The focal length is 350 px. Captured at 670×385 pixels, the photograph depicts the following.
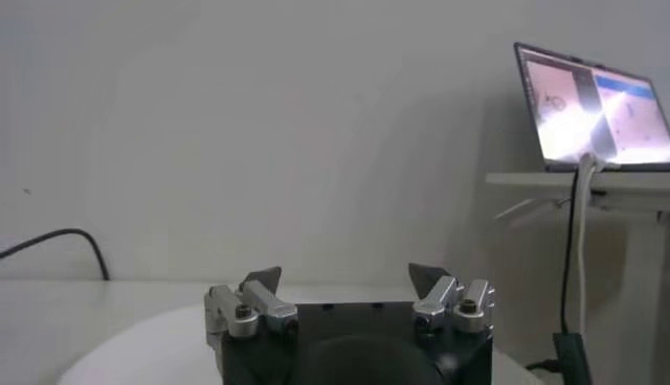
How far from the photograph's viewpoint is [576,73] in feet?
2.173

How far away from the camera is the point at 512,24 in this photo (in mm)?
705

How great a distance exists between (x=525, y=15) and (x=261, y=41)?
548 mm

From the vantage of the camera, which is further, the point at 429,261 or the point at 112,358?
the point at 429,261

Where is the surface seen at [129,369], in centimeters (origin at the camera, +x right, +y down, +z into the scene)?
(-17.5, 14.4, 28.7)

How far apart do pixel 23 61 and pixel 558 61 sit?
899mm

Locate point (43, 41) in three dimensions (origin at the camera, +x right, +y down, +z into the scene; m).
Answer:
(-0.436, -0.233, 0.507)

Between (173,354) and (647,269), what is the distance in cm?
60.4

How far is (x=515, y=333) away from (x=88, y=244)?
0.833 meters

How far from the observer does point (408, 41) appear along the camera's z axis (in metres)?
0.651

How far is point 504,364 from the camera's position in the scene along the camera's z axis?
1.213ft

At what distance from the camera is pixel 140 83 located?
21.37 inches

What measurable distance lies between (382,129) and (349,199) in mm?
146

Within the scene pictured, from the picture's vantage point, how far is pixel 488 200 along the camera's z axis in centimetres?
70.8

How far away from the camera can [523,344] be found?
0.749 m

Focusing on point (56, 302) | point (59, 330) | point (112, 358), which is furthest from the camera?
point (56, 302)

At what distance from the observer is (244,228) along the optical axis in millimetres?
591

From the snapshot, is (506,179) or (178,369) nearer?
(178,369)

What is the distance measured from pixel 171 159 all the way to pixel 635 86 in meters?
0.936

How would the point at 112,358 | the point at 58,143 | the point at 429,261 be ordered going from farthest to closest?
the point at 429,261 → the point at 58,143 → the point at 112,358

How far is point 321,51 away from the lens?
24.05 inches

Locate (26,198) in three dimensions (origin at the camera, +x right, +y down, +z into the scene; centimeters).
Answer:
(-46.9, -0.1, 51.6)

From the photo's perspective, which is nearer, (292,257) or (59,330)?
(59,330)
